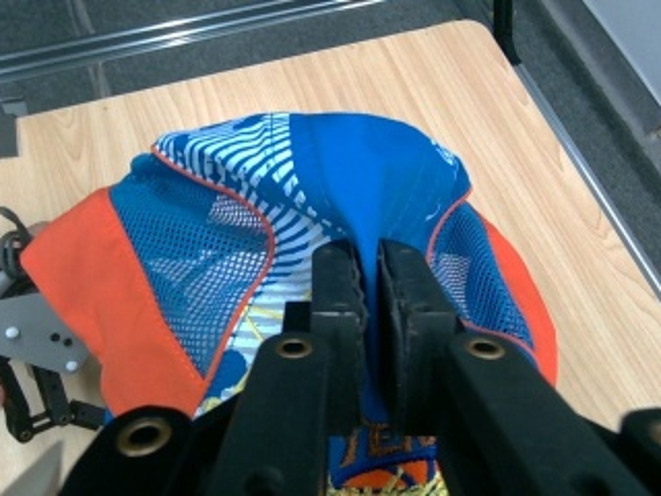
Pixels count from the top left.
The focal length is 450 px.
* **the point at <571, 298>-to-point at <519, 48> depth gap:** 94.5cm
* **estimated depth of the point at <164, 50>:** 124.7cm
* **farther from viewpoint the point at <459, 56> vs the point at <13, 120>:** the point at <459, 56>
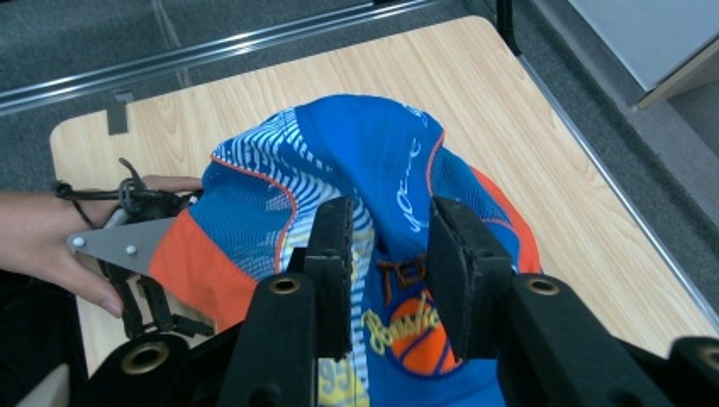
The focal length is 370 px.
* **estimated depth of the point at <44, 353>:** 38.0cm
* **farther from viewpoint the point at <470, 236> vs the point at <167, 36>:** the point at <167, 36>
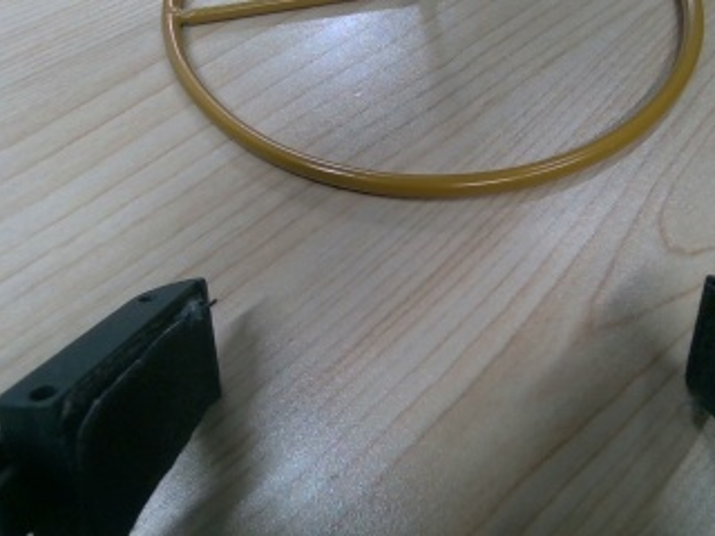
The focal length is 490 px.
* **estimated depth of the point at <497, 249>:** 10.4cm
